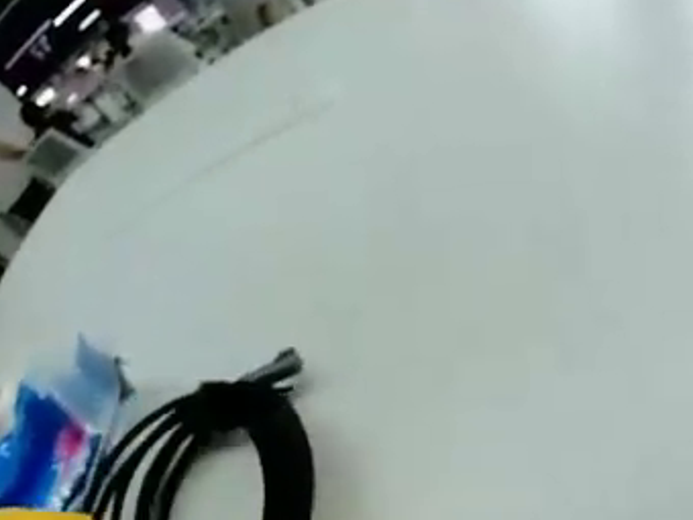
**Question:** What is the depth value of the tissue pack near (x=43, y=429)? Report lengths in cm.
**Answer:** I'd say 18.5 cm.

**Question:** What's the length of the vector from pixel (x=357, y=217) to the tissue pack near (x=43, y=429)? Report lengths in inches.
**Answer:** Roughly 8.4 in in a straight line.

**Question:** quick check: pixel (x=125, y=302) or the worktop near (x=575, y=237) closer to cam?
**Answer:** The worktop near (x=575, y=237) is nearer.

